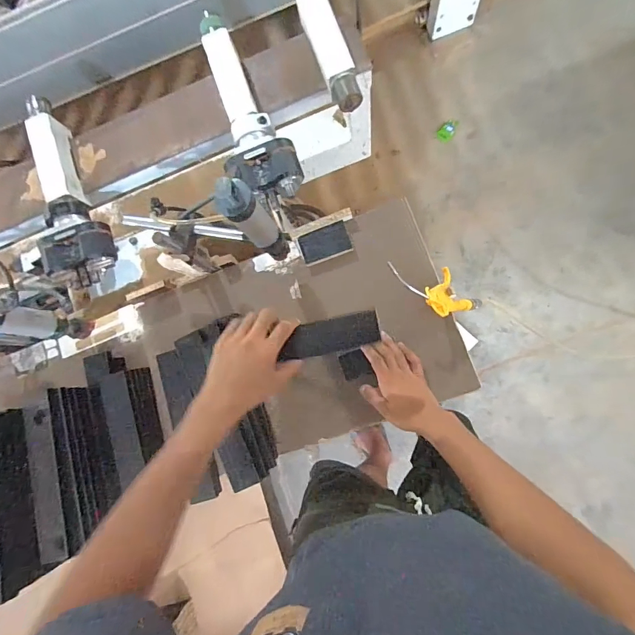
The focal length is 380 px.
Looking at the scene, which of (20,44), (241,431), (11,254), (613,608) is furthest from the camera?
(20,44)

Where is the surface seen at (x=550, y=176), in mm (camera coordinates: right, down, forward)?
(903, -546, 1468)

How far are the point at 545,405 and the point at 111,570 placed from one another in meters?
1.54

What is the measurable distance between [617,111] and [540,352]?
88.2 cm

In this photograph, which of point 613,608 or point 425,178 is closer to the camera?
point 613,608

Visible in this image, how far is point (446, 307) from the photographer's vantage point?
658 millimetres

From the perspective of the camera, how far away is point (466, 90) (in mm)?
1425

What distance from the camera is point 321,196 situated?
4.878 feet

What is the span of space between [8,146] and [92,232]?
1702mm

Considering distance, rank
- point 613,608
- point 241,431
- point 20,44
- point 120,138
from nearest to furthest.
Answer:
point 613,608
point 241,431
point 120,138
point 20,44

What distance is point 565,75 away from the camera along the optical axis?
1.31 meters

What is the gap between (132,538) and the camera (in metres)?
0.41

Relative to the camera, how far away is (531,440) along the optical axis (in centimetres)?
147.2

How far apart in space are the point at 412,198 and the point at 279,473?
4.206 feet

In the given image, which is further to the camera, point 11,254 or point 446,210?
point 446,210

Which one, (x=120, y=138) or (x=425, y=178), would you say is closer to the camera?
(x=120, y=138)

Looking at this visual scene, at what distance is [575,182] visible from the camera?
143.5 centimetres

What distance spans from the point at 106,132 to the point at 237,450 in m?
0.80

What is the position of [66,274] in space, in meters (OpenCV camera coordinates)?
(-0.530, -0.090, 0.802)

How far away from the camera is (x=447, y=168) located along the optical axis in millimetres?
1557

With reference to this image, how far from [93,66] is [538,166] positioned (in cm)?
182.1

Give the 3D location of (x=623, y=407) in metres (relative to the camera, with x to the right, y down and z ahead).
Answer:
(1.156, 0.339, 1.429)

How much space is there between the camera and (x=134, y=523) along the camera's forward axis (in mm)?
417
